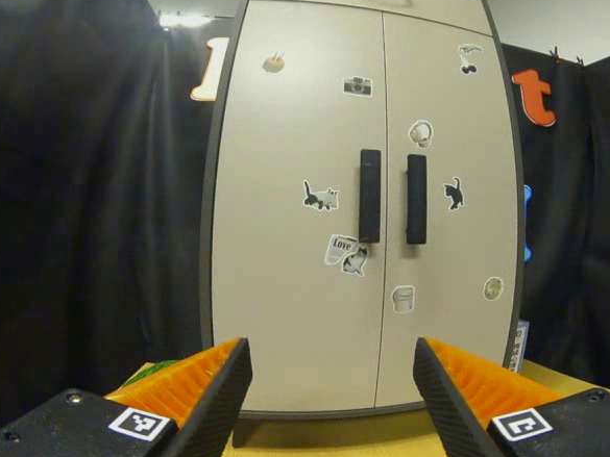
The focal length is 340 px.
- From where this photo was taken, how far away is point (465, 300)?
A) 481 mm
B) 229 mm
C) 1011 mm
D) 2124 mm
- A
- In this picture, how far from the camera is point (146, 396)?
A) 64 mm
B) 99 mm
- B
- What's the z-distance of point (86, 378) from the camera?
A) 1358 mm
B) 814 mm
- B
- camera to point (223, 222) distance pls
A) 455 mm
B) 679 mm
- A
